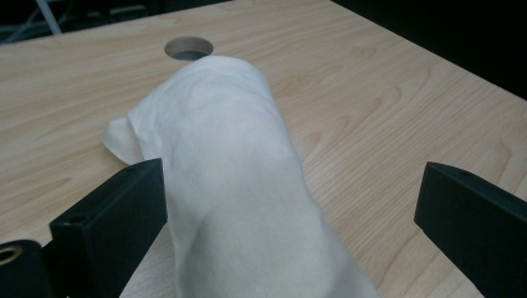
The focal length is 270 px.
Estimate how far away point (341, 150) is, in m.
0.21
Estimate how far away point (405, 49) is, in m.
0.33
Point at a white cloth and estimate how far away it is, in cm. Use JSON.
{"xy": [259, 247], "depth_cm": 10.0}
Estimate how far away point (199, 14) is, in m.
0.33
